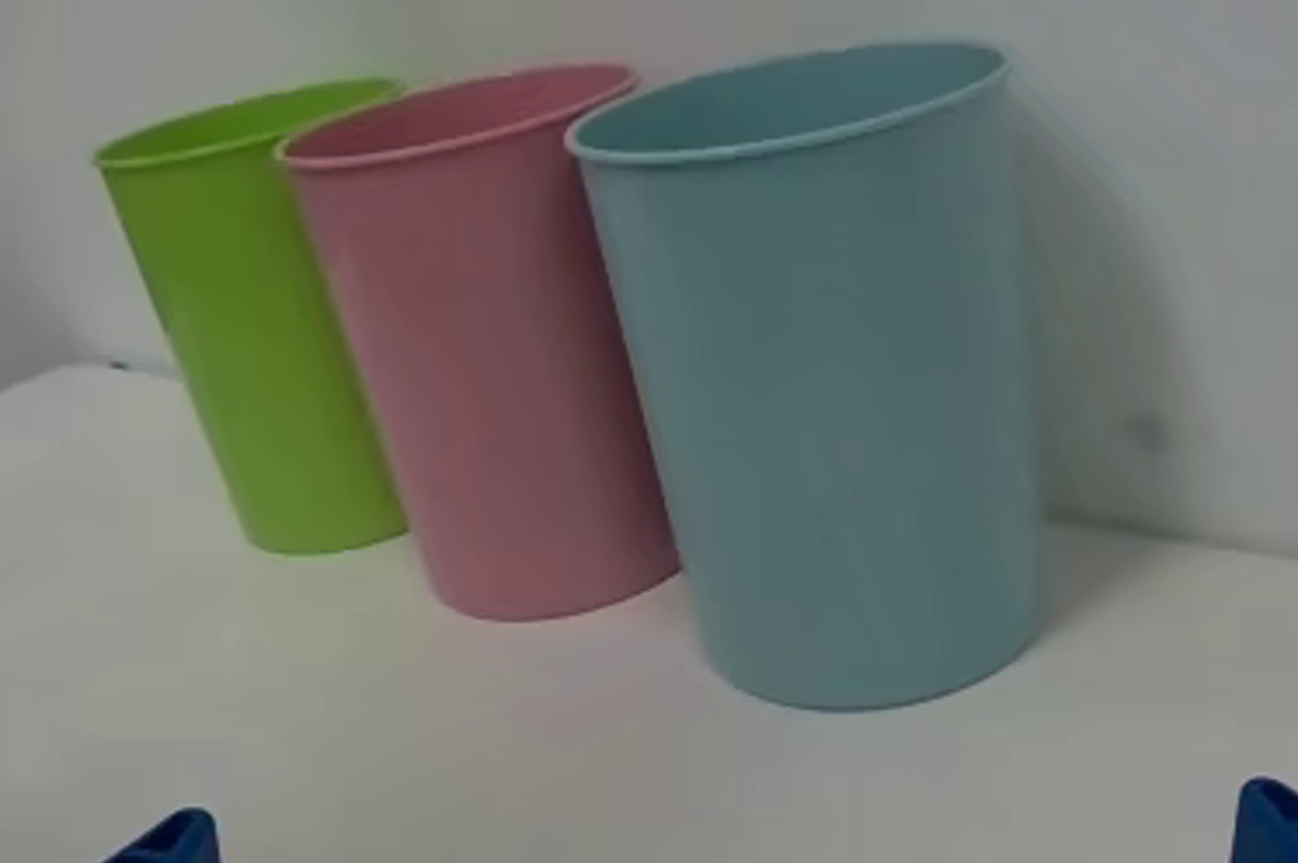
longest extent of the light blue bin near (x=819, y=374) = 267 mm
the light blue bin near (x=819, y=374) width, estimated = 143 mm
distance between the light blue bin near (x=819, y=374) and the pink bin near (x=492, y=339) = 167 mm
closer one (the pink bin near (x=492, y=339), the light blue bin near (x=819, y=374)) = the light blue bin
